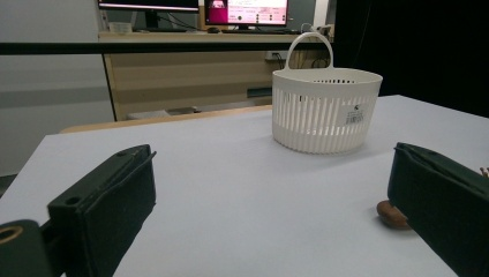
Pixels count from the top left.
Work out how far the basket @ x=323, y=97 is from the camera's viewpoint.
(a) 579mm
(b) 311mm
b
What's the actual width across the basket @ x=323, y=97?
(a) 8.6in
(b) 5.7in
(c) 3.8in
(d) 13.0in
b
